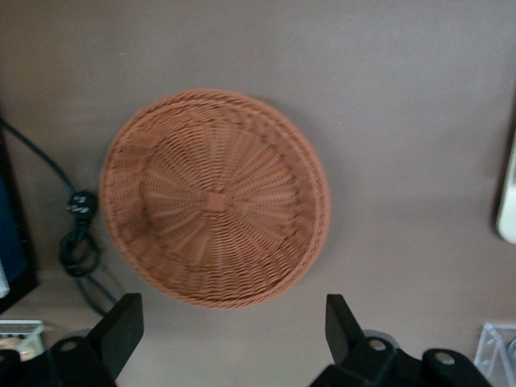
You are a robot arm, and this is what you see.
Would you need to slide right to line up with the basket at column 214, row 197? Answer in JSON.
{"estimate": false}
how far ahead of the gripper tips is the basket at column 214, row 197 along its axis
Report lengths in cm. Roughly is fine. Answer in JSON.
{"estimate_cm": 28}
